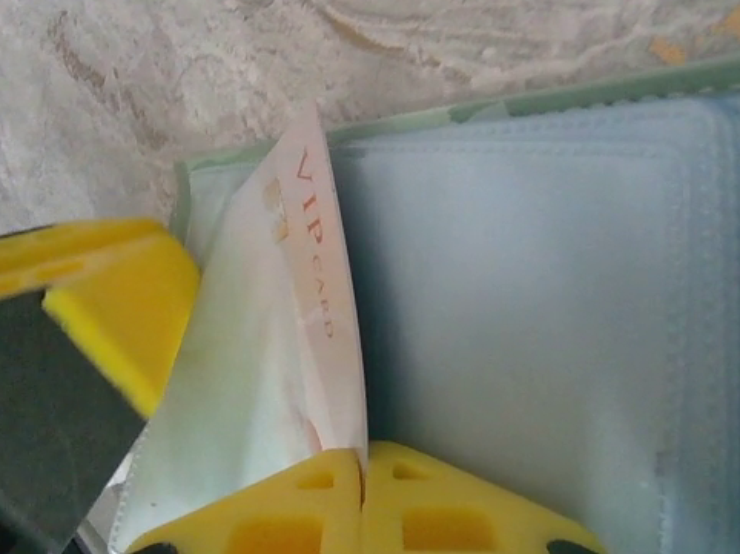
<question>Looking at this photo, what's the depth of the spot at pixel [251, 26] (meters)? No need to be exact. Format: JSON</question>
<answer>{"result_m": 0.13}</answer>
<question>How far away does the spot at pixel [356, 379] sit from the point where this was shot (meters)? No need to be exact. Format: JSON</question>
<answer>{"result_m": 0.10}</answer>
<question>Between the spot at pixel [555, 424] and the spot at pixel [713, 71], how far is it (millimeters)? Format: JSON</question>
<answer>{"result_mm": 46}</answer>
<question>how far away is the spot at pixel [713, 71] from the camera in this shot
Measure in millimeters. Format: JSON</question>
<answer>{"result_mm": 65}</answer>
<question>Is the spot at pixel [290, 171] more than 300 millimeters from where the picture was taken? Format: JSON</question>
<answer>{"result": false}</answer>
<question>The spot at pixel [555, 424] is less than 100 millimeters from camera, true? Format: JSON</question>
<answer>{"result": true}</answer>
